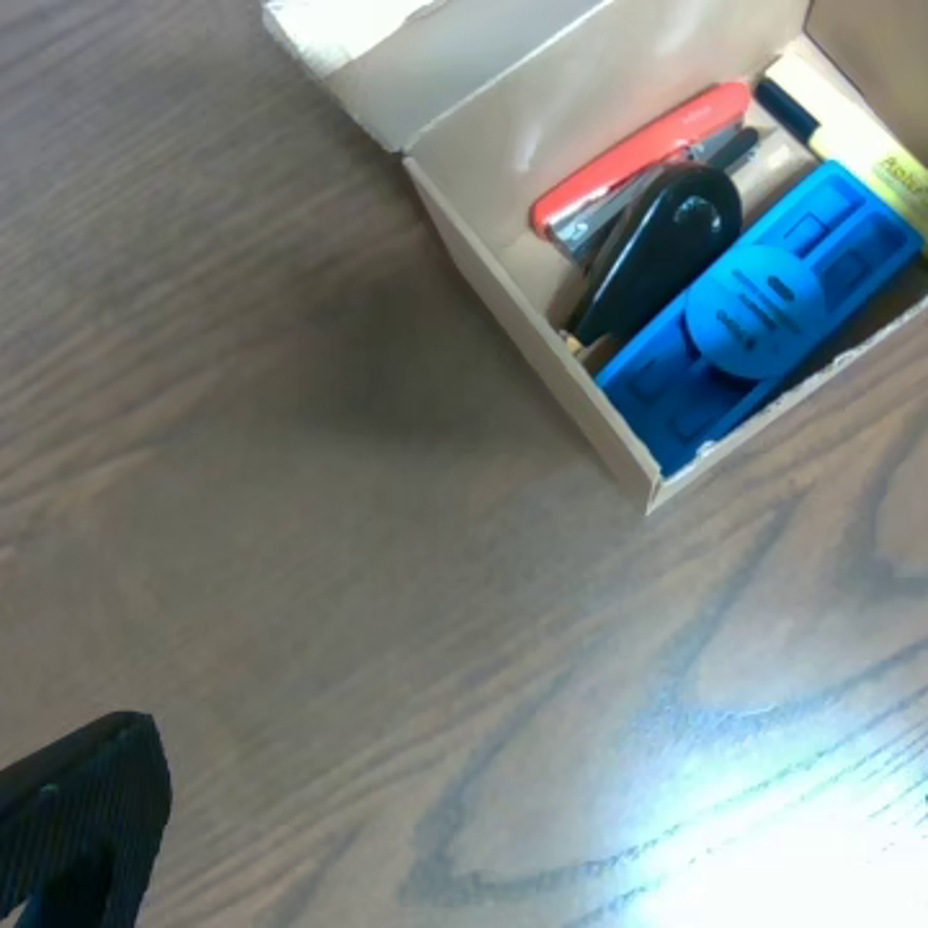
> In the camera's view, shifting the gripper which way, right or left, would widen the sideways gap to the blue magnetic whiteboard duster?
left
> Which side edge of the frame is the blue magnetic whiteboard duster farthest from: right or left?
left
